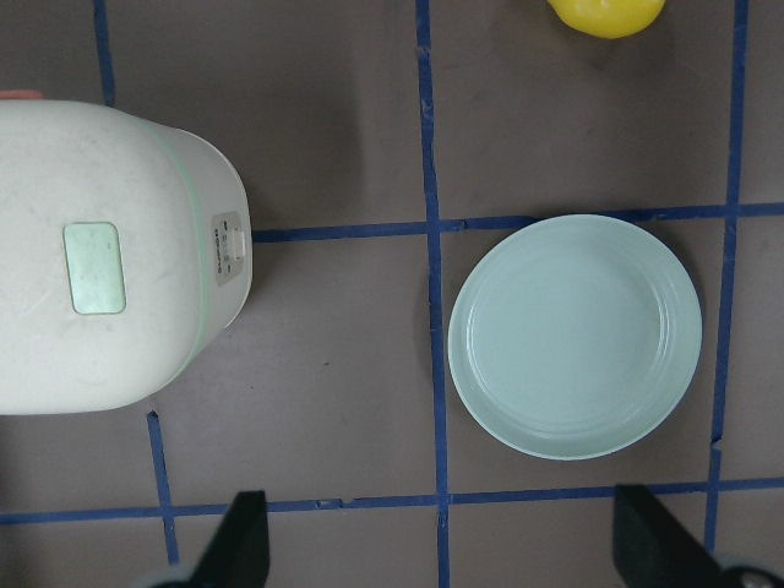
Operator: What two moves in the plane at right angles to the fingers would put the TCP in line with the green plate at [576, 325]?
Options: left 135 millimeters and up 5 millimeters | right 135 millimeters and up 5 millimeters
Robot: right 135 millimeters and up 5 millimeters
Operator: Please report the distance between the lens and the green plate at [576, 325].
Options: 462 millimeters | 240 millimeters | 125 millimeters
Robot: 462 millimeters
